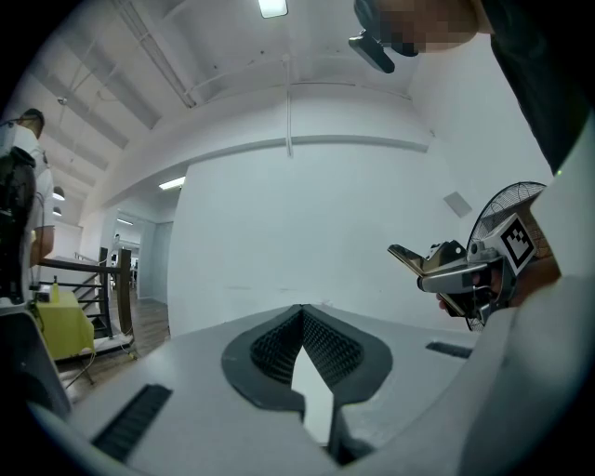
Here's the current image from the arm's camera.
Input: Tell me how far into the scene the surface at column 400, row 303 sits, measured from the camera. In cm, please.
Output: Approx. 71.1 centimetres
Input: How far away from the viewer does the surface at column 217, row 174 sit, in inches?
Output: Approx. 40.9 inches
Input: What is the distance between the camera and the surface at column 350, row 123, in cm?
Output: Approx. 96.0 centimetres
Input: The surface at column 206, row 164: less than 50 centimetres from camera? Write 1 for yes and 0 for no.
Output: 0
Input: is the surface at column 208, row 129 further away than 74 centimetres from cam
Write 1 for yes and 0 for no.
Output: 1
